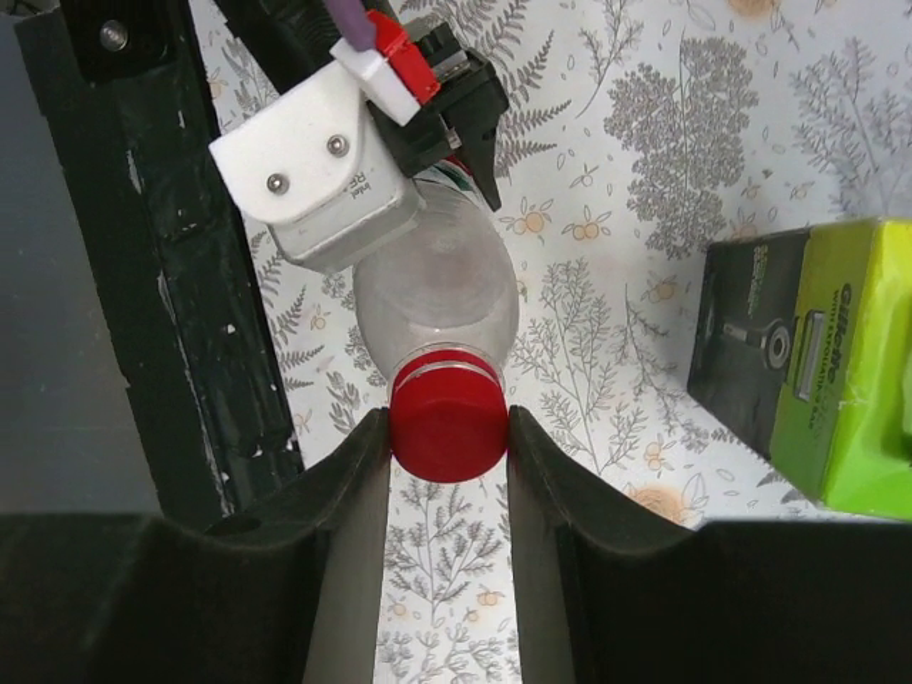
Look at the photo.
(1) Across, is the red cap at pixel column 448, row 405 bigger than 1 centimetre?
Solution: Yes.
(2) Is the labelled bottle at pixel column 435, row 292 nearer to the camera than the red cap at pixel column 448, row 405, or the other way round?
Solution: The red cap.
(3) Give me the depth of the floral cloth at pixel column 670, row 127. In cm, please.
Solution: Maybe 34.4 centimetres.
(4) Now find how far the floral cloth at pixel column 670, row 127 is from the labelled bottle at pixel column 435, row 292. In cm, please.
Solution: About 24.9 centimetres apart.
